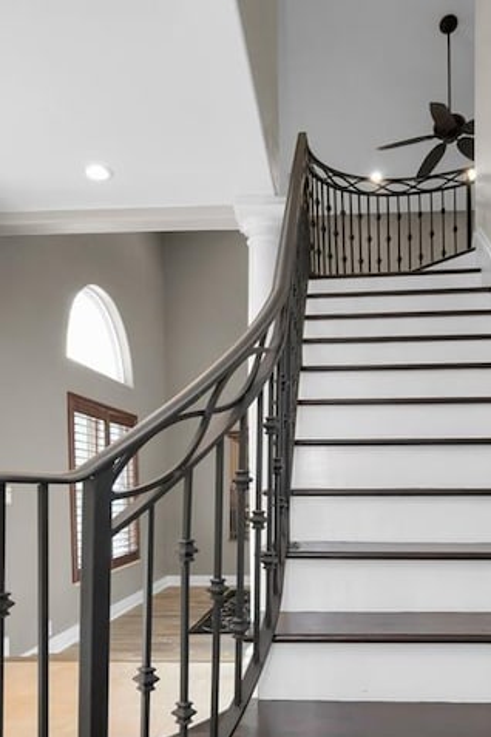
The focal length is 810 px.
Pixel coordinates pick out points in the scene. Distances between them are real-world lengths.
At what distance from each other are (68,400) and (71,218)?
2.08 meters

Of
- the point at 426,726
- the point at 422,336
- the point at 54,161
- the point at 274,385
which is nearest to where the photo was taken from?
the point at 426,726

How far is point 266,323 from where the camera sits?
7.17 feet

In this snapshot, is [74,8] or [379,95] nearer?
[74,8]

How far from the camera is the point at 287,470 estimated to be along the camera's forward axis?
246cm

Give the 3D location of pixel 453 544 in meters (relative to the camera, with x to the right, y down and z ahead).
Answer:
(0.66, 0.56, 2.48)

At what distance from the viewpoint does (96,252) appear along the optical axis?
7754 millimetres

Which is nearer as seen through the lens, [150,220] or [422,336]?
[422,336]

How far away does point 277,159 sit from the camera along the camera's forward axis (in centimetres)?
480

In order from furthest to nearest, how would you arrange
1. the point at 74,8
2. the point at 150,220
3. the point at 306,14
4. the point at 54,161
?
the point at 306,14 → the point at 150,220 → the point at 54,161 → the point at 74,8

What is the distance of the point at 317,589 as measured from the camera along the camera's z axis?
2273mm

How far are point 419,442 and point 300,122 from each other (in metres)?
5.69

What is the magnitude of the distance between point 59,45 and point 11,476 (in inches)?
99.9

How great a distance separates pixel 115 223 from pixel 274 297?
3.07m

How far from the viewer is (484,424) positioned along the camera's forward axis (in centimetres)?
306

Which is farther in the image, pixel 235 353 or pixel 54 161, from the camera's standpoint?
pixel 54 161

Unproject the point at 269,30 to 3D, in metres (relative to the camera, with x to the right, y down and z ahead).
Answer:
(0.15, -1.86, 4.76)

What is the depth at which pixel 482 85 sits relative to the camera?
4.89 meters

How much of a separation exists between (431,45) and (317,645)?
6588 millimetres

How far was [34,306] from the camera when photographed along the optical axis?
6297mm

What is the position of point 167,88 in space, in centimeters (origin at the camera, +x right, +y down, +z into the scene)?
(-33, -120, 372)

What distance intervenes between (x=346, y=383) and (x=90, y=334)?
489 cm

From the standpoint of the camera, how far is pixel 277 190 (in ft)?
16.2
